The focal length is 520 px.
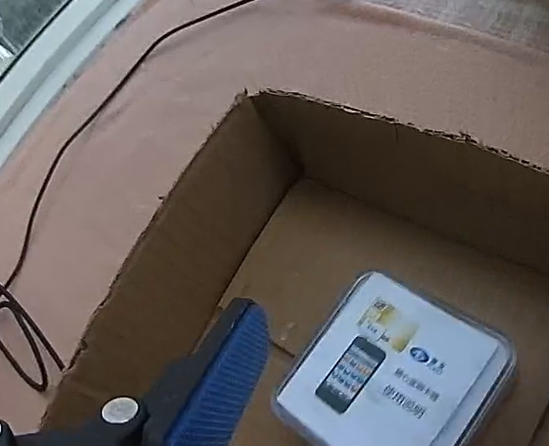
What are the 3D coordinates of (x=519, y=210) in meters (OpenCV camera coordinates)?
(0.085, -0.004, 0.168)

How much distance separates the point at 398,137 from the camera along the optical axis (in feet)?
0.601

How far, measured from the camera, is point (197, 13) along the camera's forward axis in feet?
1.277

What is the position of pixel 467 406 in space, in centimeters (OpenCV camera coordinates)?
(5.9, 6.1, 15.3)

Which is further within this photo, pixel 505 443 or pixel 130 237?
pixel 130 237

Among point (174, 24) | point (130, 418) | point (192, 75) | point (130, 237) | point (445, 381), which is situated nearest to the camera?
point (130, 418)

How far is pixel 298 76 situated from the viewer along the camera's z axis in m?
0.305

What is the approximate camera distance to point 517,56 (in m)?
0.245

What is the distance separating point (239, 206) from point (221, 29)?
0.180 m

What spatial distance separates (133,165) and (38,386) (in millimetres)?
155

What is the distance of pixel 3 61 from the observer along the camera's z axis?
1.424 feet

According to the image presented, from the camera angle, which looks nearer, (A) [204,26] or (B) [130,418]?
(B) [130,418]

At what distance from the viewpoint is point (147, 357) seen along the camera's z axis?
23.0 cm

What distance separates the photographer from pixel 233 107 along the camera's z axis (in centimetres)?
21.9

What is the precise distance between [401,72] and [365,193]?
8.5 cm

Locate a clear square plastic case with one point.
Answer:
(398,391)

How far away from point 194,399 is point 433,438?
3.96 inches

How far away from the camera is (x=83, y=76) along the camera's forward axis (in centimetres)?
42.3

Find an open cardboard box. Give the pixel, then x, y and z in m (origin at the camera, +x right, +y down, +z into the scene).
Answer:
(163, 249), at (-0.048, 0.012, 0.219)
